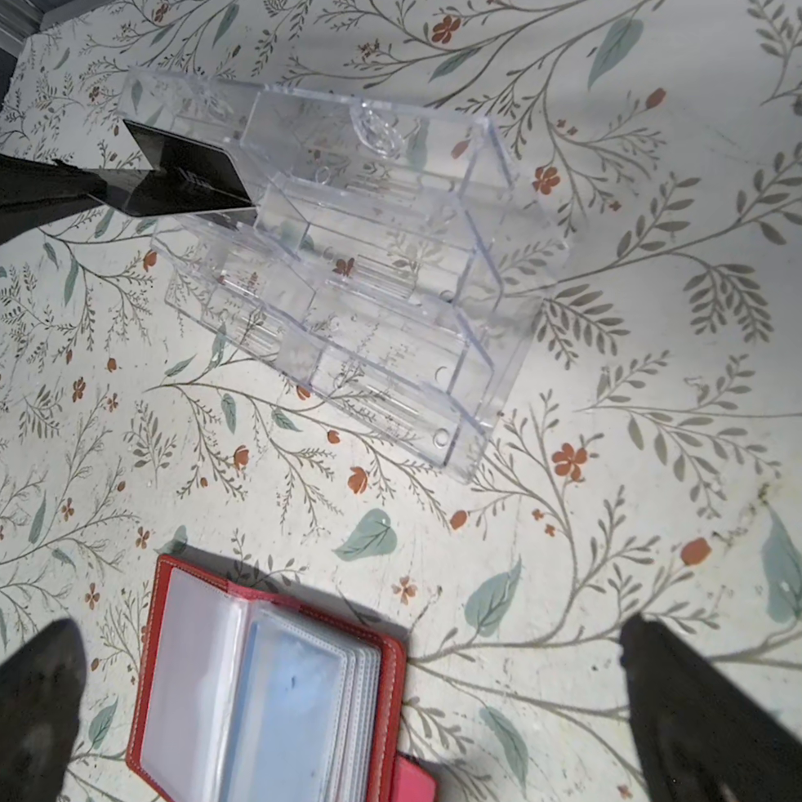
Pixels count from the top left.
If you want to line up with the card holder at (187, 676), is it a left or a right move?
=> For the card holder at (187, 676), it's left.
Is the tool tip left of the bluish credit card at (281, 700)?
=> no
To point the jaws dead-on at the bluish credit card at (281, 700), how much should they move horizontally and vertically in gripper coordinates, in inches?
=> Shift 1.5 in left and 6.1 in down.
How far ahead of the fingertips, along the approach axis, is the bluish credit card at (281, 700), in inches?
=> 3.5 in or so.
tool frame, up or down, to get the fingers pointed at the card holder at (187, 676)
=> Shift down.
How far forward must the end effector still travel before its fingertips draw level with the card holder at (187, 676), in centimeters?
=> It's 11.8 cm.
